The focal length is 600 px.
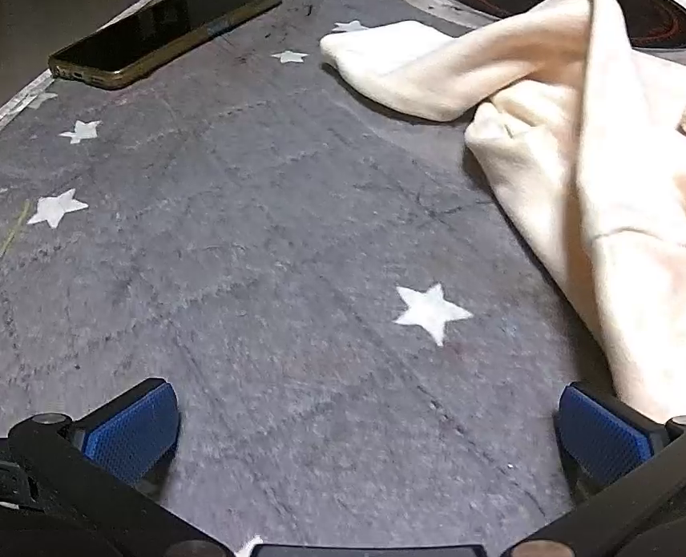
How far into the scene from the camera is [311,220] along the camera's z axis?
223 mm

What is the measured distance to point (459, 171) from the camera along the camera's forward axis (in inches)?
9.60

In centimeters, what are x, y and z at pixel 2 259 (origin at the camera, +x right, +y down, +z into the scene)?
(-13.6, -0.6, 21.0)

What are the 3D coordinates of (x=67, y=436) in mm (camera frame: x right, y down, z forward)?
(-51, 30, 99)

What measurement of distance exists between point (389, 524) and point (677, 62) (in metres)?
0.36

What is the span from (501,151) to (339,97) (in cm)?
10.8

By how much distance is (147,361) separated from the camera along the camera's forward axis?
0.580ft

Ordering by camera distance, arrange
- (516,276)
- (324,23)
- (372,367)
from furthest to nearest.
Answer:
(324,23) > (516,276) > (372,367)

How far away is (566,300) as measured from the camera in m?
0.19

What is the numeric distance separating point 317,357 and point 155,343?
5.2cm

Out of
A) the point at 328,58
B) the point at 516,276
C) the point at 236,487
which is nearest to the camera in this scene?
the point at 236,487

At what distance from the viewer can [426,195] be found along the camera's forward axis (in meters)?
0.23

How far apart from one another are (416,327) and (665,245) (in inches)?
3.14

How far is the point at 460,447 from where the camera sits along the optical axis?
15.4 centimetres

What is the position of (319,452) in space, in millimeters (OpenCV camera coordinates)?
(-7, 46, 155)

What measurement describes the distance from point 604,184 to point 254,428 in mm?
124

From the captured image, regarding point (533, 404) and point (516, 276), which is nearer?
point (533, 404)

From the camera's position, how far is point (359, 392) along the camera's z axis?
16.9cm

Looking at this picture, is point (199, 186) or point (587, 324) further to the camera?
point (199, 186)

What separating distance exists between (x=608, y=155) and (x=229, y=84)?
209mm

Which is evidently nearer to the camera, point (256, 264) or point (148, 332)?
point (148, 332)

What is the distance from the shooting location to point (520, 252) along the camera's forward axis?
0.21 metres

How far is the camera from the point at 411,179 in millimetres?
241
